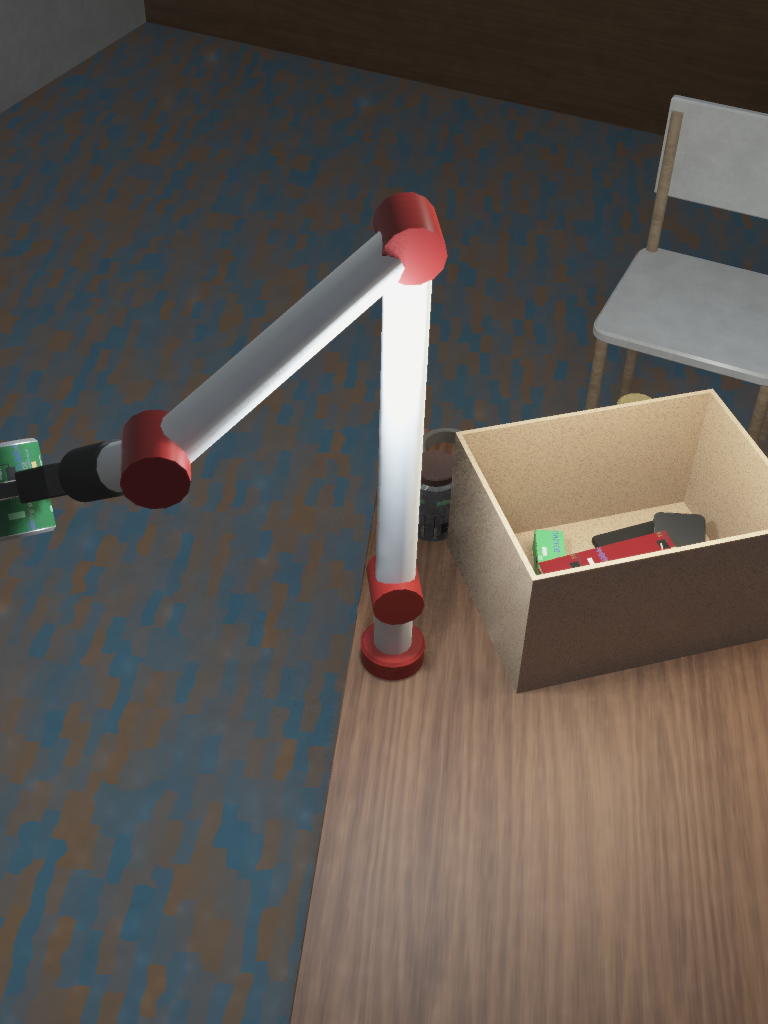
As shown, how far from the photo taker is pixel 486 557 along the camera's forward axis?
1.737 m

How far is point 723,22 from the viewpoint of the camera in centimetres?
426.0

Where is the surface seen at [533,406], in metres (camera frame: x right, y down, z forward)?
(0.402, -0.284, 3.403)

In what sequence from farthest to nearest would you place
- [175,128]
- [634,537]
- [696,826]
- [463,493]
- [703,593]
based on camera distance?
[175,128] > [634,537] > [463,493] > [703,593] > [696,826]

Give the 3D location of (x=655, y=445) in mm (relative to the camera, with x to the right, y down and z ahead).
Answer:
(408, -100, 1898)

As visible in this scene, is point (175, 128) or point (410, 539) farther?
point (175, 128)

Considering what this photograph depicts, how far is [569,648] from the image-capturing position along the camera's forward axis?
66.12 inches

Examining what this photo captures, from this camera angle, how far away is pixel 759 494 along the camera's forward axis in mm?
1772

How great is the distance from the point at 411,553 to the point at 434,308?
7.370ft

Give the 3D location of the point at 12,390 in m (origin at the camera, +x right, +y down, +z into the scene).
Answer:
(-1.001, -0.327, 3.406)

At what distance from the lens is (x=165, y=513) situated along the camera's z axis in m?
3.062

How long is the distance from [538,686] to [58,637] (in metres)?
1.395

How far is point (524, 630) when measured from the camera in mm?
1631

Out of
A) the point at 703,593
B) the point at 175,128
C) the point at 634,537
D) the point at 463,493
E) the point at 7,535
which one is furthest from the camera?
the point at 175,128

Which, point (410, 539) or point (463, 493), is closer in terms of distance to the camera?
point (410, 539)

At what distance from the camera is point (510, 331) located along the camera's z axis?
3.660 meters

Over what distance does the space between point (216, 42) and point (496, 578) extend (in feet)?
13.248

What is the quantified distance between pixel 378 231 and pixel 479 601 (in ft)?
2.201

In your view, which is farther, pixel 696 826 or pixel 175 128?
pixel 175 128

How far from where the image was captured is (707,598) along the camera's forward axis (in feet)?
5.552

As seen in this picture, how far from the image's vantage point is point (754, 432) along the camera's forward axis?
2857mm

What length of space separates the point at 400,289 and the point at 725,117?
1821mm

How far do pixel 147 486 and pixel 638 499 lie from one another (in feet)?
3.189
